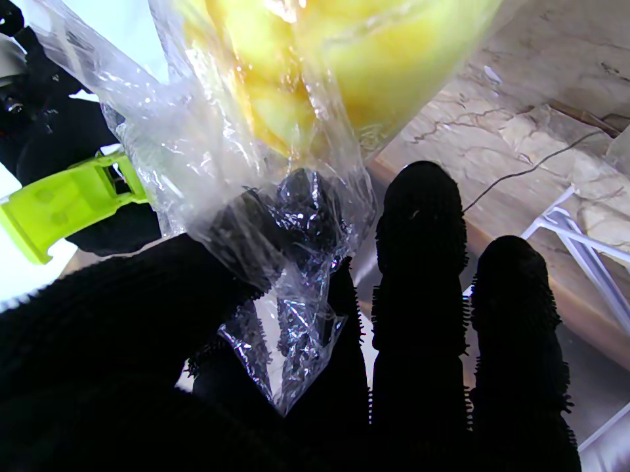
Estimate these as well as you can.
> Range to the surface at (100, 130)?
0.26 m
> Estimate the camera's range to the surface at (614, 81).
0.13 m
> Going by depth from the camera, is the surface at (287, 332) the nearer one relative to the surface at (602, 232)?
yes
